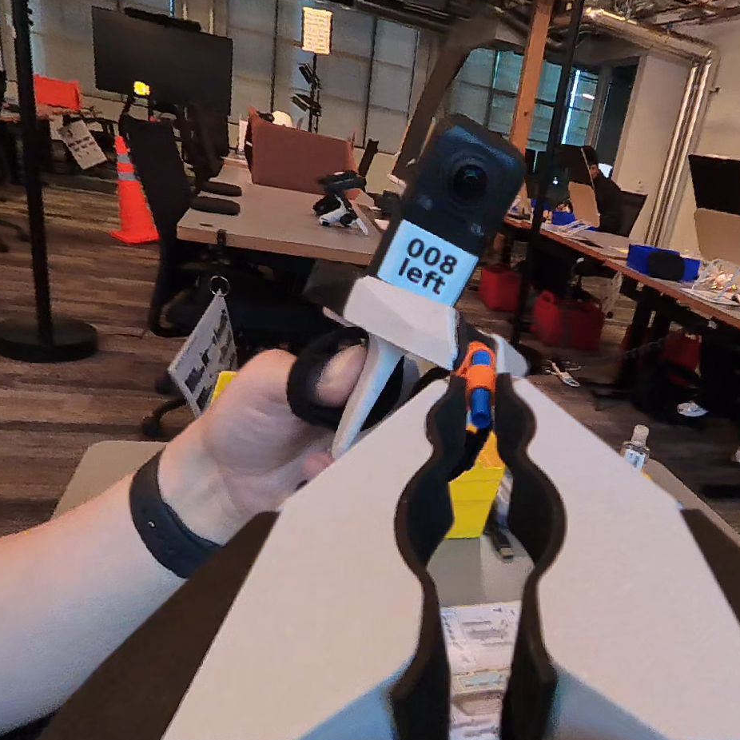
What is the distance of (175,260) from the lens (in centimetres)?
222.9

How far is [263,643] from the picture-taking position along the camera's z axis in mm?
75

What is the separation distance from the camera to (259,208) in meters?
2.296

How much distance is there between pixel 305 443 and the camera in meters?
0.283

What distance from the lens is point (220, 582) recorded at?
86 millimetres

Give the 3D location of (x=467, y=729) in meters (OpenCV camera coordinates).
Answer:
(0.068, 0.247, 0.416)

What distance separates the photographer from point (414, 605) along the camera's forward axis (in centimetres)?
7.7

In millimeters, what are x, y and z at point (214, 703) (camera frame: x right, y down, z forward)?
(-16, 35, 69)

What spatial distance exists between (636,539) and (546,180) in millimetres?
3563

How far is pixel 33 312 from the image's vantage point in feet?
11.492

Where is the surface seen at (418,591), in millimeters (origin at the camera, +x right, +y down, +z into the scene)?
(7, 28, 79)

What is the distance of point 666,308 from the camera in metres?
2.802

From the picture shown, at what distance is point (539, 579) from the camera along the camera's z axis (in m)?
0.078
